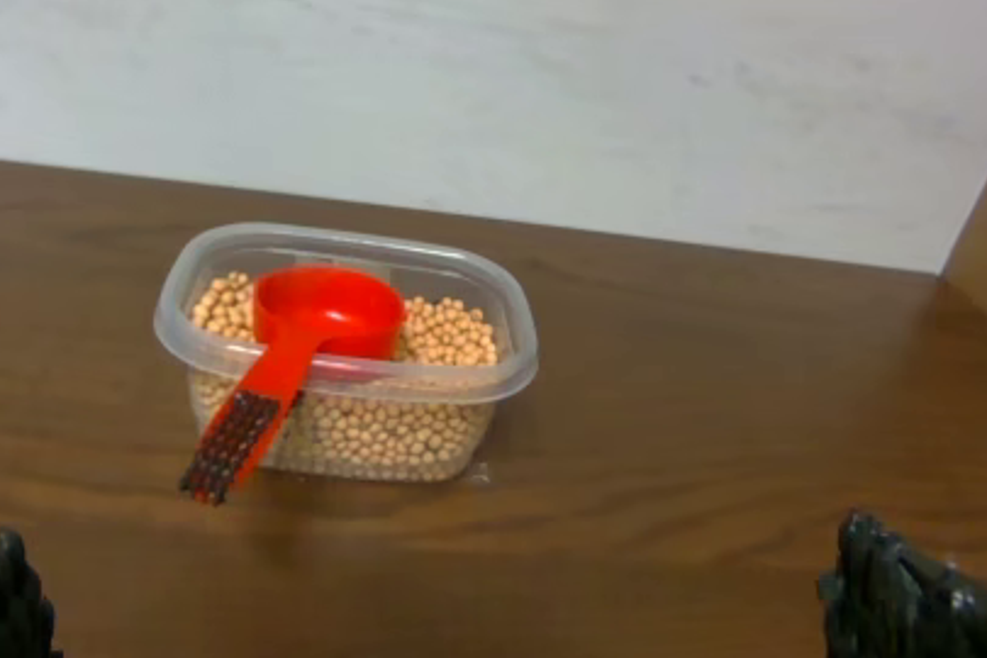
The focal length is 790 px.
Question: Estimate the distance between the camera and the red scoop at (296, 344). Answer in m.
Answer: 0.293 m

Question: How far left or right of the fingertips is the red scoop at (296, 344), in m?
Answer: left: 0.047 m

